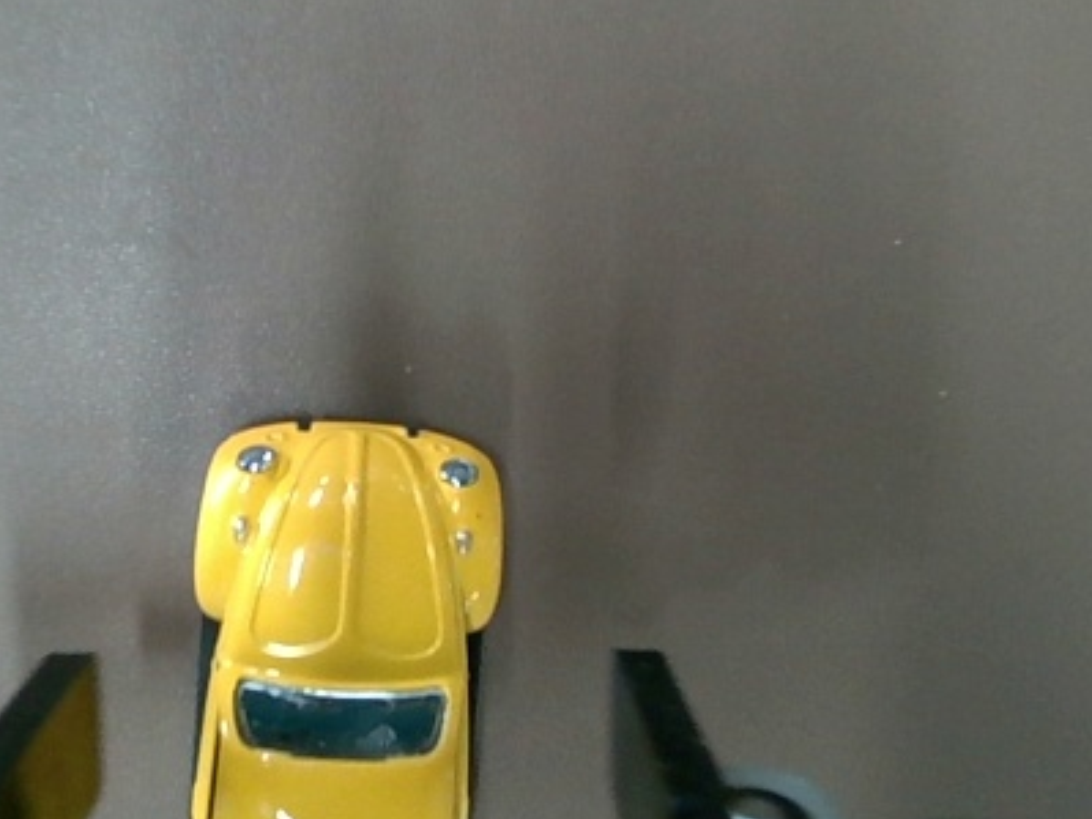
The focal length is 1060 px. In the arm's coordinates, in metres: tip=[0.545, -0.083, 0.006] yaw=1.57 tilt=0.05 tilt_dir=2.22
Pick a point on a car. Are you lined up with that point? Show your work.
Car: at (351, 743)
Going straight down, the gripper lands at: (355, 687)
Error right in the picture ~ 0.000 m
Error up in the picture ~ 0.000 m
Picture right, in the arm's axes = (cos(yaw), sin(yaw)) = (cos(1.57), sin(1.57)) = (0.001, 1.000)
Picture up, in the arm's axes = (-sin(yaw), cos(yaw)) = (-1.000, 0.001)
Move = error right * picture right + error up * picture up = 0.000 * (0.001, 1.000) + 0.000 * (-1.000, 0.001) = (0.000, 0.000) m
Target = tip + move = (0.545, -0.083) + (0.000, 0.000) = (0.545, -0.083) m
Distance to move = sqrt(0.000**2 + 0.000**2) = 0.000 m
Lined up (within 0.02 m)? 0.000 < 0.02, so yes
